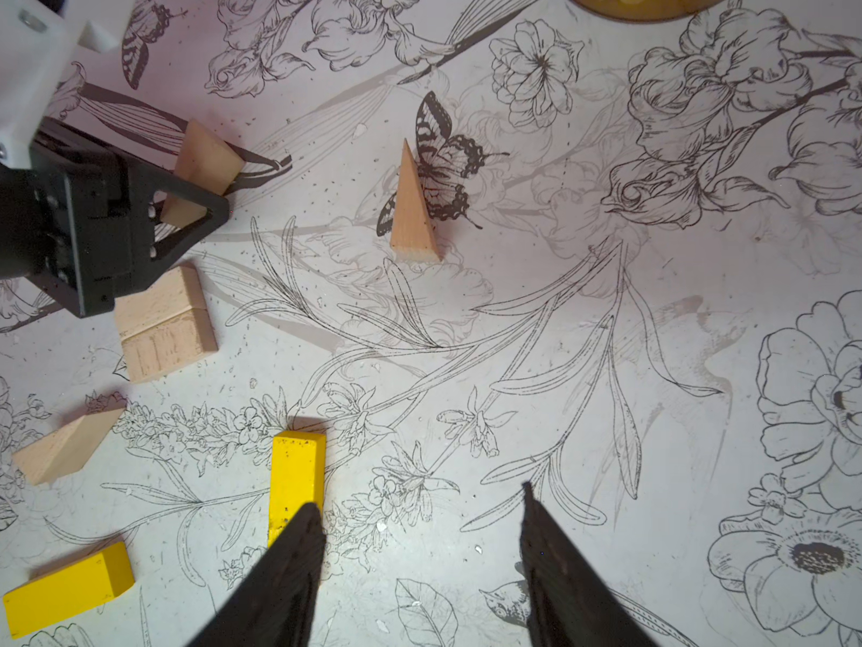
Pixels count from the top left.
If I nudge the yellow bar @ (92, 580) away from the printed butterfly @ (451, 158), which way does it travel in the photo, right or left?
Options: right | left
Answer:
left
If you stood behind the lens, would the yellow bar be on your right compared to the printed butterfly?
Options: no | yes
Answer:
no
